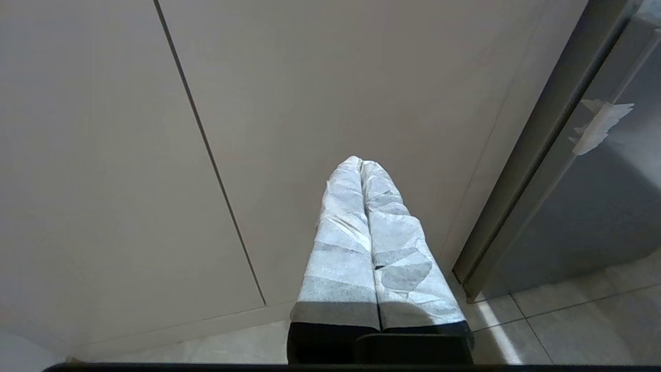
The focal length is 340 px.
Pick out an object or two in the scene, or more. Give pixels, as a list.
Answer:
- cabinet door [336,77]

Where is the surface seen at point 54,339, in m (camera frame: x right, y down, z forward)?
(-0.587, 0.321, 0.708)

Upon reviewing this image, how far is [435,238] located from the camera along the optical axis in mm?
760

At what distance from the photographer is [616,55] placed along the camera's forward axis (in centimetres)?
41.7

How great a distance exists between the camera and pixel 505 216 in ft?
2.271

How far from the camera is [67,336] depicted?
708 millimetres

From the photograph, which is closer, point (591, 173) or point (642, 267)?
point (591, 173)

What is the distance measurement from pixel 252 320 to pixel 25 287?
0.454 m

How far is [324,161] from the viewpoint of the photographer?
1.571 ft

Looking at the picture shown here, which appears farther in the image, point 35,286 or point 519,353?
point 519,353

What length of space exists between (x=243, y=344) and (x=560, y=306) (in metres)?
0.860

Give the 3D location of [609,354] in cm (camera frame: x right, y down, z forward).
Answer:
(71.0, 42.6, 85.4)

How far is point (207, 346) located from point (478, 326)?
0.706 m

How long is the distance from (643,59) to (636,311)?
865 millimetres

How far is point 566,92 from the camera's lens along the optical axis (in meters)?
0.486

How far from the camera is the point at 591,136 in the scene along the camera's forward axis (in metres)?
0.476

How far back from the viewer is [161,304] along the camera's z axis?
68.7cm
